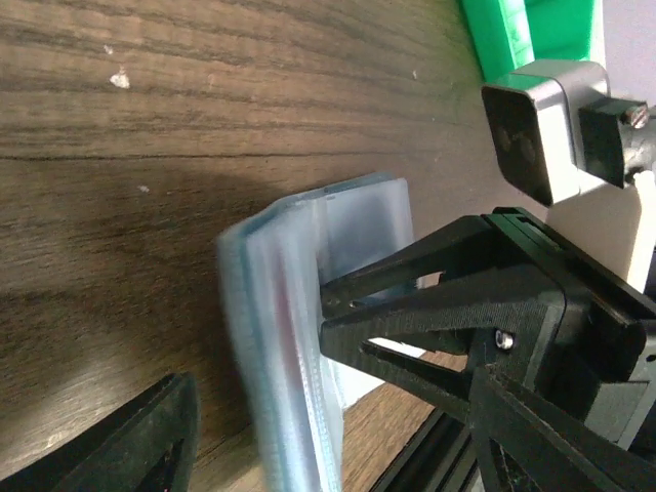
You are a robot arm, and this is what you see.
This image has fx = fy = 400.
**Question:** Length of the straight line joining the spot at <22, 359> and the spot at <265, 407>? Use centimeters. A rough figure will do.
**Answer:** 7 cm

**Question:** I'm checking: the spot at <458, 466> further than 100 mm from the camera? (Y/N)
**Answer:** Y

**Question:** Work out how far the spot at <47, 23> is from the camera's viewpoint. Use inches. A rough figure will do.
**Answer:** 4 in

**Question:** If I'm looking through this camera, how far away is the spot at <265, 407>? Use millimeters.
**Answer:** 130 mm

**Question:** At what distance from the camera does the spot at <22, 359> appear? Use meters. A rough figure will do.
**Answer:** 0.09 m

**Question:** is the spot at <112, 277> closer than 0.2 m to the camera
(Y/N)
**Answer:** Y

